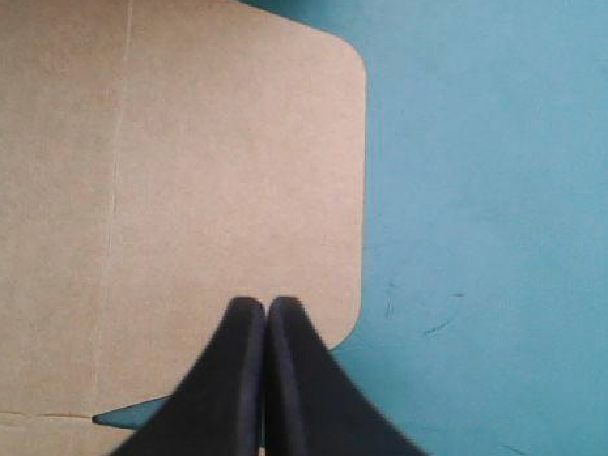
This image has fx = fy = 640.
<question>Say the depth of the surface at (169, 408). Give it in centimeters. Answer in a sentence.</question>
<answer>The surface at (169, 408) has a depth from the camera of 8.3cm.</answer>
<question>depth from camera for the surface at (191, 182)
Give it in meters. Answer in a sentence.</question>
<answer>In camera coordinates, the surface at (191, 182) has a depth of 0.248m.</answer>
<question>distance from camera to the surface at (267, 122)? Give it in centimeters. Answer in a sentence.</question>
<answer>In camera coordinates, the surface at (267, 122) has a depth of 25.5cm.</answer>
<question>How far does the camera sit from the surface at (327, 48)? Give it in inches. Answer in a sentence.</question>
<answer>Relative to the camera, the surface at (327, 48) sits at a depth of 10.2in.</answer>
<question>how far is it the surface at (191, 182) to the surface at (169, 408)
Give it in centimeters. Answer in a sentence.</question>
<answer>The Euclidean distance from the surface at (191, 182) to the surface at (169, 408) measures 17.2cm.</answer>
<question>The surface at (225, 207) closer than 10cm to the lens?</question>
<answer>No.</answer>
